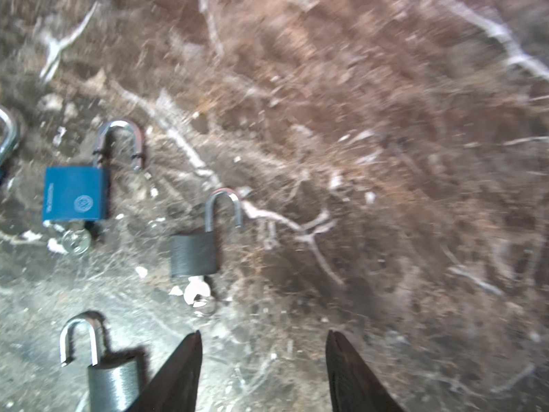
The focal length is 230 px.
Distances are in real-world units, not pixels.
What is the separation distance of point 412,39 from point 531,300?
229 millimetres

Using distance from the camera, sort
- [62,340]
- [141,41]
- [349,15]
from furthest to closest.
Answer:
[349,15], [141,41], [62,340]

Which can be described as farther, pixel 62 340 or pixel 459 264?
pixel 459 264

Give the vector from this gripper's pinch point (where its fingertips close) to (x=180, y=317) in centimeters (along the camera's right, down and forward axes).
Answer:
(-6.1, 2.2, 6.7)

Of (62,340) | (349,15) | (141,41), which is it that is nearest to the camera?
(62,340)

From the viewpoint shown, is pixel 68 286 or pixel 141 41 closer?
pixel 68 286

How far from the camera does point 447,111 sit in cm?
21.1

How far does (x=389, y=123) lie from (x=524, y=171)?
125 millimetres

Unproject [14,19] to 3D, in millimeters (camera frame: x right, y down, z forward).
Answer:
(-200, -135, 172)

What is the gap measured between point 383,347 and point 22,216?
27.8 cm

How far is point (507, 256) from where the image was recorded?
0.200 m

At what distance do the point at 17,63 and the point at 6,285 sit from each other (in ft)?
0.504

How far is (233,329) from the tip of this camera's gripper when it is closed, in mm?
81

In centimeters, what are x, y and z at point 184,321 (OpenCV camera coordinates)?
(-6.5, 7.8, 16.0)

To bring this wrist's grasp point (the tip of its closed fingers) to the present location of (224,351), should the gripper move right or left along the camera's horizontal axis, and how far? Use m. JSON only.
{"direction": "left", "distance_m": 0.030}

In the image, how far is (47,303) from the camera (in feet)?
0.489

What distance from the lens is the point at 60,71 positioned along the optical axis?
17.1 cm

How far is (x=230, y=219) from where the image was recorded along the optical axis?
174mm

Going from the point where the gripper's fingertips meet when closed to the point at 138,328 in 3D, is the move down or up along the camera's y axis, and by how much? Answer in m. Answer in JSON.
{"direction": "down", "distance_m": 0.028}

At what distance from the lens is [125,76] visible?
17.7cm

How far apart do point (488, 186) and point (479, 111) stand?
6.3cm

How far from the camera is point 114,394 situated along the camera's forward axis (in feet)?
0.459

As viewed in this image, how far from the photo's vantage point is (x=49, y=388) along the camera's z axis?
0.468 feet

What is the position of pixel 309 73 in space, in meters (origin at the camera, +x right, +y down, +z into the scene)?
(0.029, -0.103, 0.199)

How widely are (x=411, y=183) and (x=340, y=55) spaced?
118 millimetres

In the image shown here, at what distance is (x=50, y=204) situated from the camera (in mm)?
145

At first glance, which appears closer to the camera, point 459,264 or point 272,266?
point 272,266
